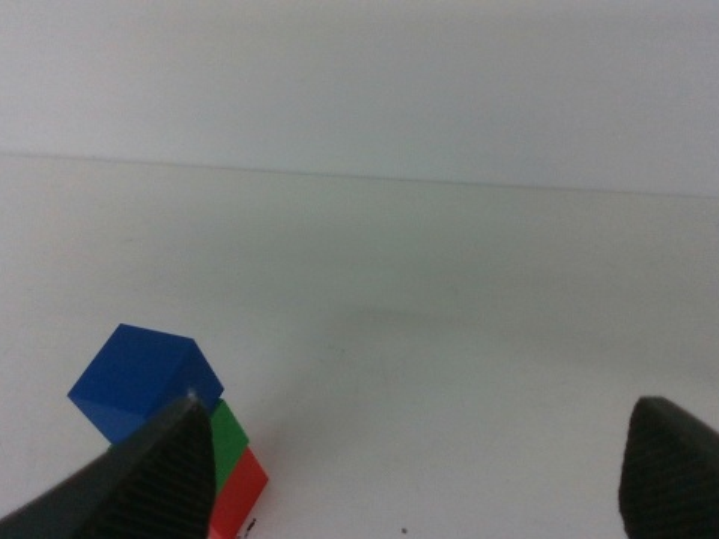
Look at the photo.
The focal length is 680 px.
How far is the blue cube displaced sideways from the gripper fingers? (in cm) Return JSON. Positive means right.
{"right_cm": -12.8}

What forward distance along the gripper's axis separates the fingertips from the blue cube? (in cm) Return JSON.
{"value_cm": 20.9}

